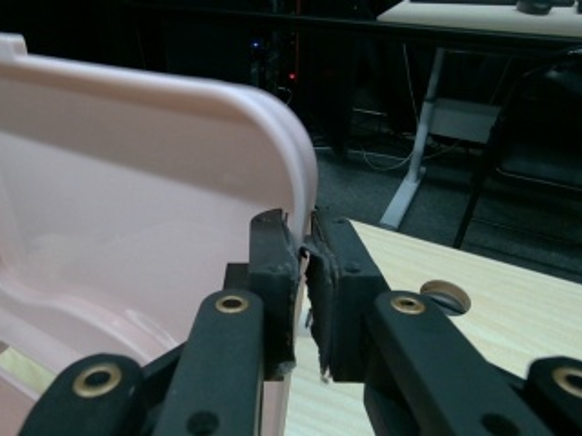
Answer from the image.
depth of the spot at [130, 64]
52.3 inches

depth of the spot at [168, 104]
4.7 inches

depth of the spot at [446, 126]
61.9 inches

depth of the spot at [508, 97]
39.3 inches

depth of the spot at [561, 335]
15.2 inches

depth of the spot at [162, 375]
2.4 inches

